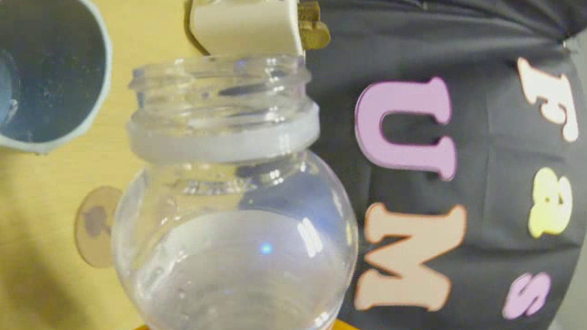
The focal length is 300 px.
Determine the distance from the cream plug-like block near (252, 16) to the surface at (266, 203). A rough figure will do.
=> 39 cm
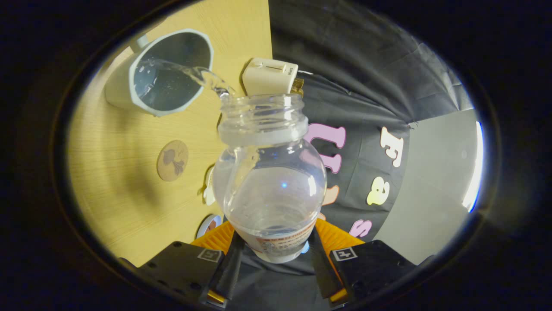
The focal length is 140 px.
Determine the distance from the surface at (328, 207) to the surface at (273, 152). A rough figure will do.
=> 92 cm
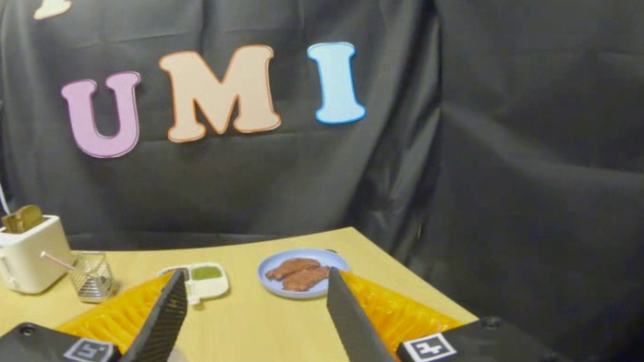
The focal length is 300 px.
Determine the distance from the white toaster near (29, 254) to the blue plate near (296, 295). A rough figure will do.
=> 57 cm
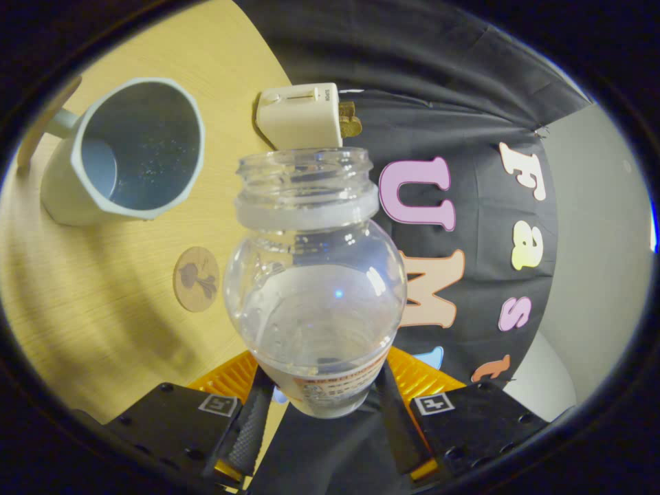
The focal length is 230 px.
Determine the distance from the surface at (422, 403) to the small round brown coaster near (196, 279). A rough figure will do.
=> 24 cm
